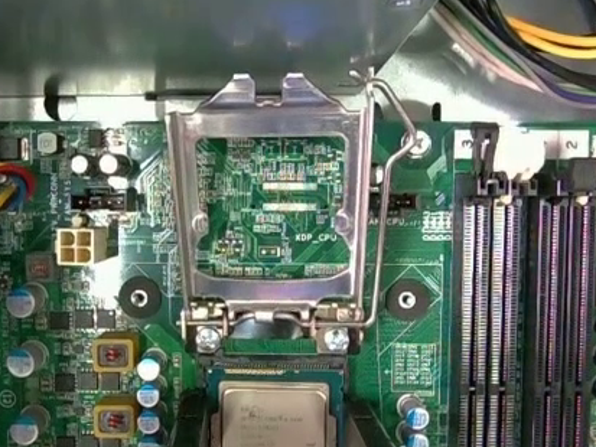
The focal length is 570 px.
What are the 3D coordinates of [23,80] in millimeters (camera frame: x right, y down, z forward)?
(-69, -36, 140)

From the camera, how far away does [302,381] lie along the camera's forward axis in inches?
6.12

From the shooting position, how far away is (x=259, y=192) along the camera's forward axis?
0.520 feet

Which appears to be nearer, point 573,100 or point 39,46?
point 39,46

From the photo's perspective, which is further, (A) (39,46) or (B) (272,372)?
(B) (272,372)

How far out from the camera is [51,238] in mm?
156

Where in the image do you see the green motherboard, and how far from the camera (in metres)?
[12,315], 0.147 metres

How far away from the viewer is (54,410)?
6.18 inches

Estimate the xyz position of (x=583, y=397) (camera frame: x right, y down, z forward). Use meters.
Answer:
(0.077, 0.047, 0.159)

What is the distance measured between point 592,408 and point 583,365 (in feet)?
0.055

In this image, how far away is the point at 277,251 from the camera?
0.523ft

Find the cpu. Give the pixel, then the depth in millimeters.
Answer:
(272, 440), 152 millimeters

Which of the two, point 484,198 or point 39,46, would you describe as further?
point 484,198

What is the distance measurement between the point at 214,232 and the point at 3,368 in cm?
7.2

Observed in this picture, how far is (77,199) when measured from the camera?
0.482ft

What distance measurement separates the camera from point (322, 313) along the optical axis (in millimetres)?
156

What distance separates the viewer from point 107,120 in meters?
0.161

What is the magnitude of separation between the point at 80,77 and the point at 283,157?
57 mm

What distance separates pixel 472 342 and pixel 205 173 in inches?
3.44
